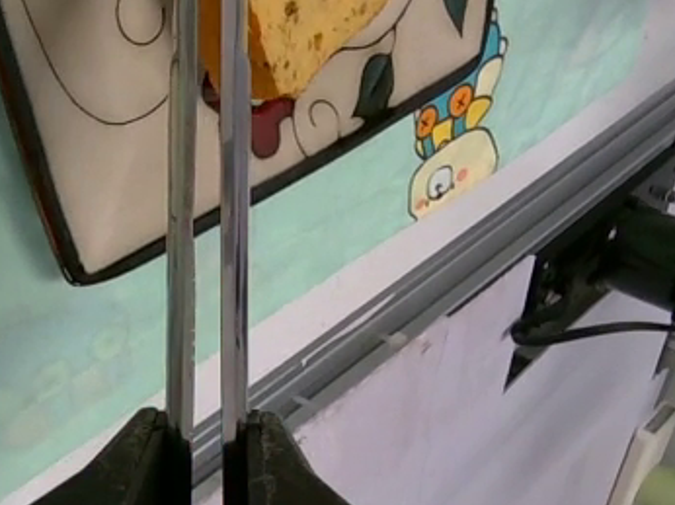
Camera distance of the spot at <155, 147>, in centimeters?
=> It's roughly 22.6 centimeters from the lens.
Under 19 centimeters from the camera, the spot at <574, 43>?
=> no
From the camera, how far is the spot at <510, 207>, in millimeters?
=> 460 millimeters.
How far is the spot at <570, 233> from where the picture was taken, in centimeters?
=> Roughly 52.8 centimeters from the viewpoint.
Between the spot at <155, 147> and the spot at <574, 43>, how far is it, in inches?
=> I'd say 11.3 inches.
